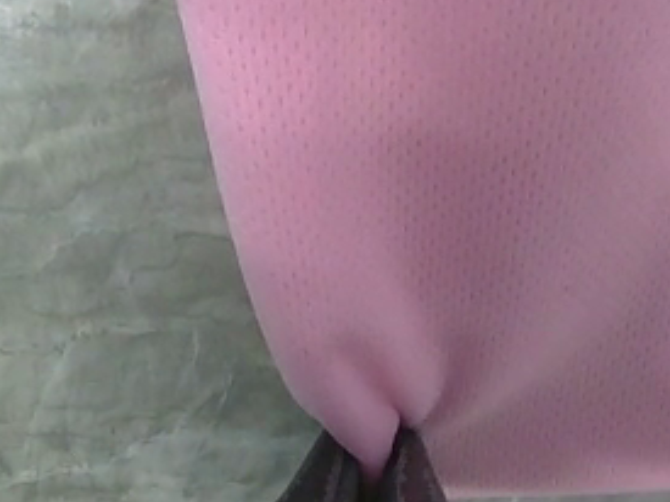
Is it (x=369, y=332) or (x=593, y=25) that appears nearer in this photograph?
(x=593, y=25)

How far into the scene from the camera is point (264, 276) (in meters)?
0.127

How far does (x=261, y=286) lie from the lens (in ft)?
0.421

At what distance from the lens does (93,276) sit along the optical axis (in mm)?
130

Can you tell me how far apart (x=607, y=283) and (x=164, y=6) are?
67 millimetres

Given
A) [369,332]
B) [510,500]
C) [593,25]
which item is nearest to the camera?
[593,25]

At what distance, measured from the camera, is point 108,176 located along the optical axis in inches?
4.81

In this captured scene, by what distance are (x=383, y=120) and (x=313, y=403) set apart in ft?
0.146

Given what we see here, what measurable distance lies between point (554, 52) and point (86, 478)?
9.5 centimetres

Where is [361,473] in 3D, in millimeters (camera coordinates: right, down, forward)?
(4, 29, 122)

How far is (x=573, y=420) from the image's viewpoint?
14.4cm

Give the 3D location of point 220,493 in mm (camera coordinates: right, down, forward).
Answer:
(-18, 39, 154)

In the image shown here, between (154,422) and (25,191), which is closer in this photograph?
(25,191)

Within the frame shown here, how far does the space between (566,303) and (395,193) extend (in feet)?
0.097

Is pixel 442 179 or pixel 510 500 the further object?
pixel 510 500

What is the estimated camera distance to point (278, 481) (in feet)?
0.503

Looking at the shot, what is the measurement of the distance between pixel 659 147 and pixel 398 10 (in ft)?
0.122

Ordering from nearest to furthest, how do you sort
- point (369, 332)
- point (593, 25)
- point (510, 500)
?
point (593, 25)
point (369, 332)
point (510, 500)

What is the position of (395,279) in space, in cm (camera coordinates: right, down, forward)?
(0.8, 0.4, 12.8)

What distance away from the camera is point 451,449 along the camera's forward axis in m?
0.147

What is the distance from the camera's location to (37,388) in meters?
0.140

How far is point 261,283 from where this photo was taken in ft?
0.421

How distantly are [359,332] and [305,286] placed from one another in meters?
0.010
